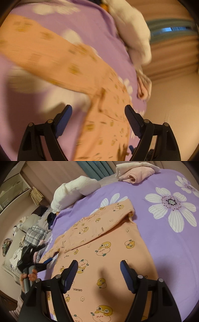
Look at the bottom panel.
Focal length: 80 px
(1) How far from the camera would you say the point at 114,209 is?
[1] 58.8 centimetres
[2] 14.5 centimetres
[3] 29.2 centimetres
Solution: [3] 29.2 centimetres
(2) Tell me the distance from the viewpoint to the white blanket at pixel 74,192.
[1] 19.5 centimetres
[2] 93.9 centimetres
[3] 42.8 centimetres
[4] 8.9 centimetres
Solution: [3] 42.8 centimetres
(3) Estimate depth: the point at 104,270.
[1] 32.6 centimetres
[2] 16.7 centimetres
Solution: [2] 16.7 centimetres
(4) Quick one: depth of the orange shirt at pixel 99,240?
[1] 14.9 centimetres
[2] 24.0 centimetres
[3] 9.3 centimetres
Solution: [2] 24.0 centimetres
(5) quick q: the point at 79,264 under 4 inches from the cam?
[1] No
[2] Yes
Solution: [1] No
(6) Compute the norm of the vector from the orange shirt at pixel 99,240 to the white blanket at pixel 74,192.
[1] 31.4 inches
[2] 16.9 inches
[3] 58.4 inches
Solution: [2] 16.9 inches
